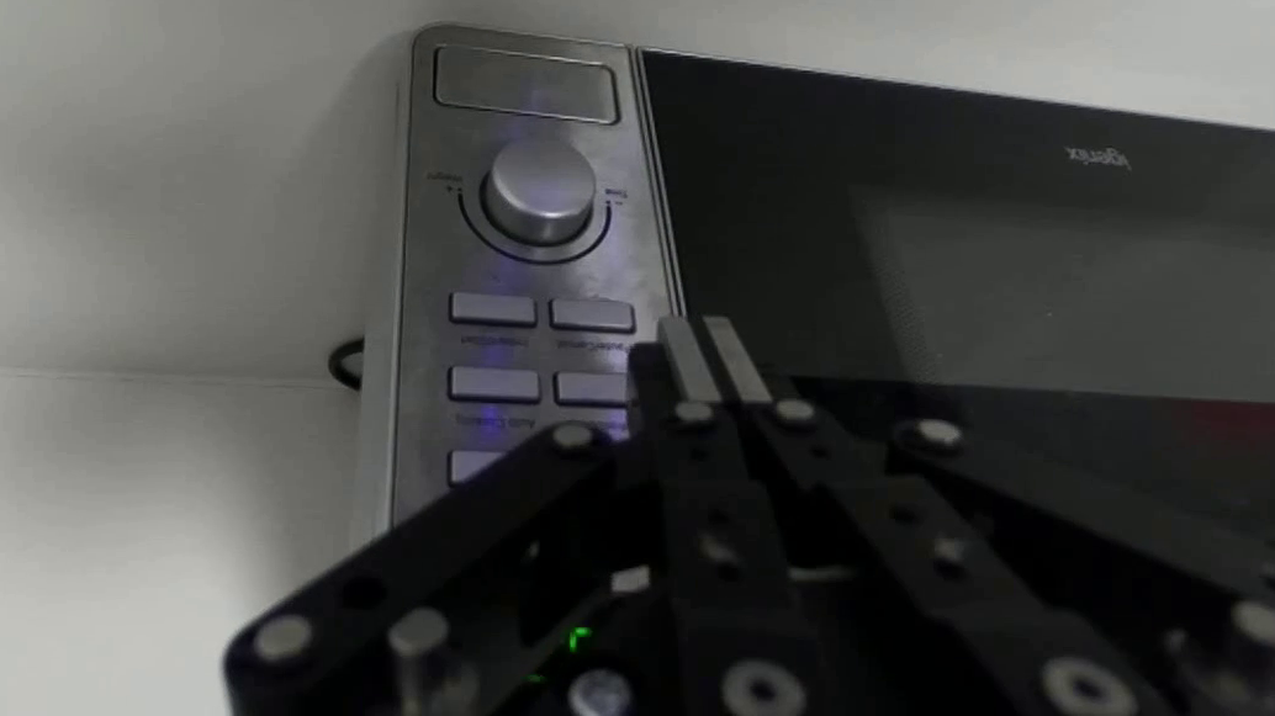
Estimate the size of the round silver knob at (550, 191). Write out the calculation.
True span ≈ 3.1 cm
Endpoints: (482, 191), (594, 191)
Span in pixels = 594 - 482 = 112 px
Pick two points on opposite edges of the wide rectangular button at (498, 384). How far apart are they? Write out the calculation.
True span ≈ 2.3 cm
Endpoints: (448, 382), (540, 387)
Span in pixels = √((540 - 448)² + (387 - 382)²) = 92 px
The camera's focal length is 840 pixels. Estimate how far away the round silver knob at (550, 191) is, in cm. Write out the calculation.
Distance = focal length × true span / span in pixels = 840 × 3.1 / 112 = 23.2 cm
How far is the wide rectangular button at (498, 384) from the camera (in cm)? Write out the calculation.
Distance = focal length × true span / span in pixels = 840 × 2.3 / 92 = 21.0 cm
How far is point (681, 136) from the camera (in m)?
0.274
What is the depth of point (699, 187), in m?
0.263
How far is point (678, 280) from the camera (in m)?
0.239
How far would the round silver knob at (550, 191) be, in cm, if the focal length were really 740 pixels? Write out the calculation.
Distance = focal length × true span / span in pixels = 740 × 3.1 / 112 = 20.5 cm
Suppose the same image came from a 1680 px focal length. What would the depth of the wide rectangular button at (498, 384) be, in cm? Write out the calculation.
Distance = focal length × true span / span in pixels = 1680 × 2.3 / 92 = 42.0 cm
